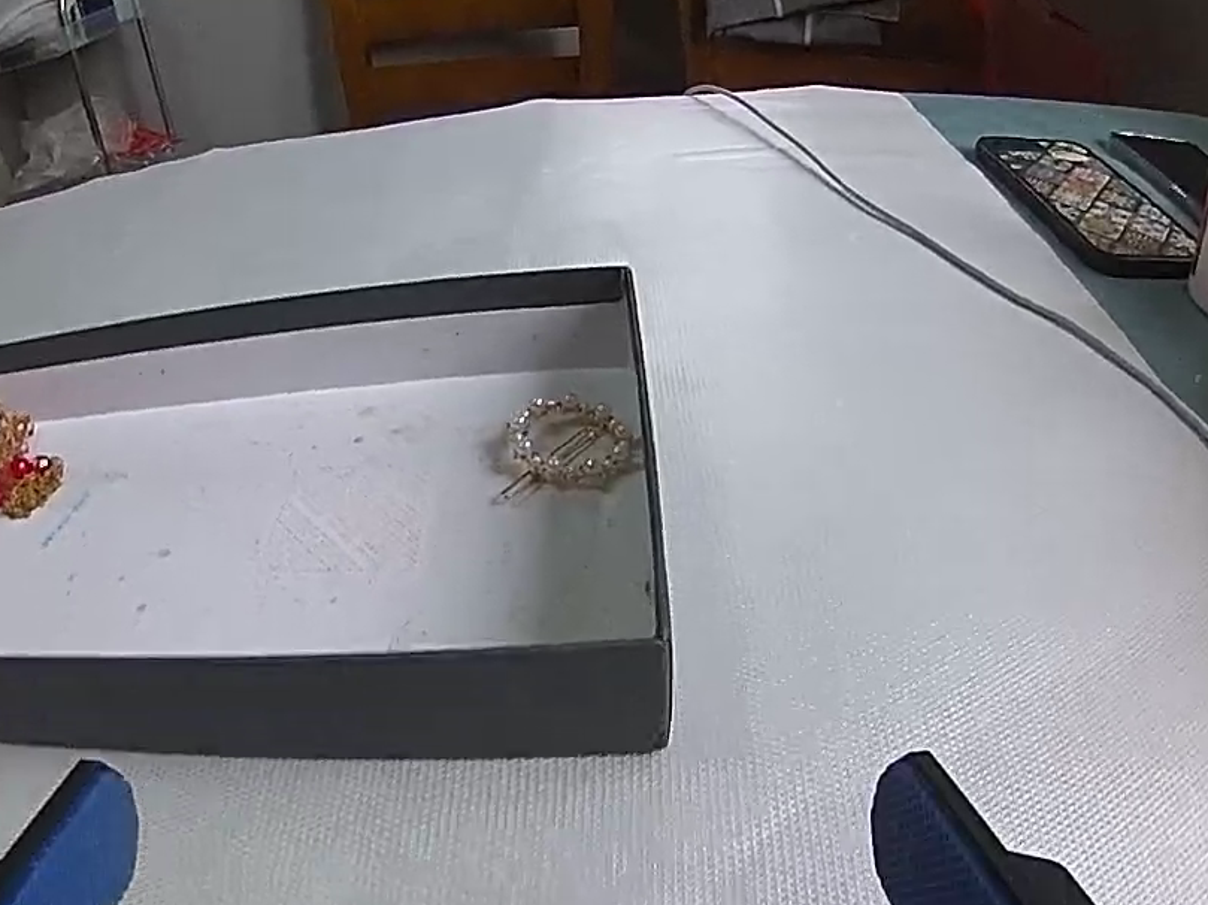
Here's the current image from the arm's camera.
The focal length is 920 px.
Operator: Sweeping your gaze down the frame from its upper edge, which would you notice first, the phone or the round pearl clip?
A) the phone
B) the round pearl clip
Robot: A
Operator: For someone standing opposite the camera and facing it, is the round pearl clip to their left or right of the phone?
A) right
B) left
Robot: A
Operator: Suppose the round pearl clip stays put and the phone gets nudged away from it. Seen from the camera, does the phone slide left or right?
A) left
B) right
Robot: B
